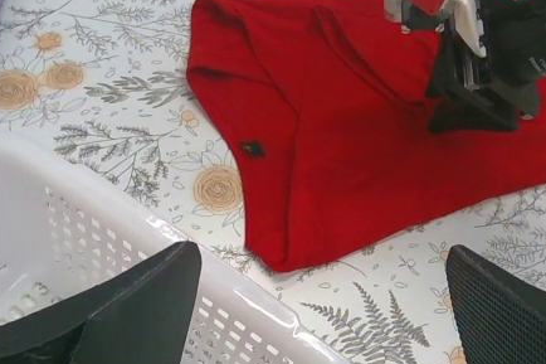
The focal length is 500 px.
is the red cloth at (310, 77) close enough for the fingertips if they can only reach 600 mm?
1: No
2: Yes
2: Yes
Tell me if the small dark label at (253, 149) is on the right or left side of the gripper as shown in the photo.
1: right
2: left
2: left
Image-space vertical direction needed to move the small dark label at (253, 149) onto the red cloth at (310, 77): up or down?
1: up
2: down
1: up
